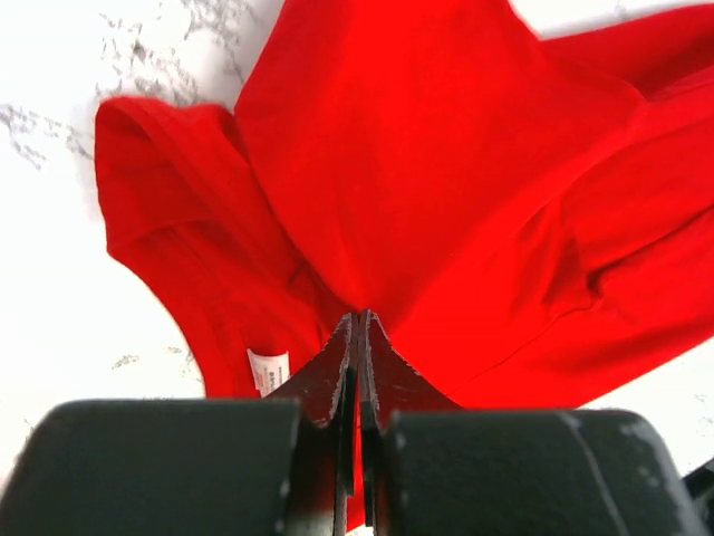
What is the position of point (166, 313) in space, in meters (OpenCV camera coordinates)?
(-0.095, 0.021, 0.210)

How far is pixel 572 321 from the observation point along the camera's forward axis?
296mm

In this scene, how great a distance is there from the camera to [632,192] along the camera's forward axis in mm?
294

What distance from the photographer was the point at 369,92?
0.680 ft

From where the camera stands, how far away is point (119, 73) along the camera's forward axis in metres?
0.181

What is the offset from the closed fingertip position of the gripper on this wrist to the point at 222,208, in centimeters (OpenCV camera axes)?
(-5.9, -4.5, 3.8)

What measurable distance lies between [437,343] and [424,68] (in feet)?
0.496

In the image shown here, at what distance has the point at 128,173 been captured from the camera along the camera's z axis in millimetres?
184

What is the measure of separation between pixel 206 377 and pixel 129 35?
0.521 ft

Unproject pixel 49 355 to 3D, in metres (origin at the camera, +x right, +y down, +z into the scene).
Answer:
(-0.142, 0.039, 0.195)

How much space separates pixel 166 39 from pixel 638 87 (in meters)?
0.266

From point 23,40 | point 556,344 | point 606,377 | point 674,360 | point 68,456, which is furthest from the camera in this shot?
point 674,360

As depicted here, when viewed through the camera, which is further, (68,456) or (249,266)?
(249,266)

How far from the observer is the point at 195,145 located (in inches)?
7.00

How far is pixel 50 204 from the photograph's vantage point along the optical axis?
0.183 metres

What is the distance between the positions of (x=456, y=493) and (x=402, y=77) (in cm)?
21.4

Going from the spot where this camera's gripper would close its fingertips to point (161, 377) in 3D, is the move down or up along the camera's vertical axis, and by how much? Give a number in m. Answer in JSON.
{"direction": "down", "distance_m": 0.035}

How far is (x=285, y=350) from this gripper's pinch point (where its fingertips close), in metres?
0.086

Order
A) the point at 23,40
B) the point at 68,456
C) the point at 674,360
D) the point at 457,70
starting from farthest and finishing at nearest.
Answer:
the point at 674,360 → the point at 457,70 → the point at 23,40 → the point at 68,456

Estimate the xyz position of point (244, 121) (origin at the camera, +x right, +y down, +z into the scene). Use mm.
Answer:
(-52, -65, 192)

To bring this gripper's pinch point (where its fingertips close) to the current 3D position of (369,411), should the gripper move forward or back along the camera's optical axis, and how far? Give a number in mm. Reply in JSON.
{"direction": "back", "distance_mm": 76}

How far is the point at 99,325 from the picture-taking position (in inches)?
7.89

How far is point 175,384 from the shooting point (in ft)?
0.719

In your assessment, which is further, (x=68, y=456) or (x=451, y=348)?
(x=451, y=348)

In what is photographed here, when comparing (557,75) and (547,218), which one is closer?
(557,75)

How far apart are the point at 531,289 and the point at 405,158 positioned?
4.94 inches

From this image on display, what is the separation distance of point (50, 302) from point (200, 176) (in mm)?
88
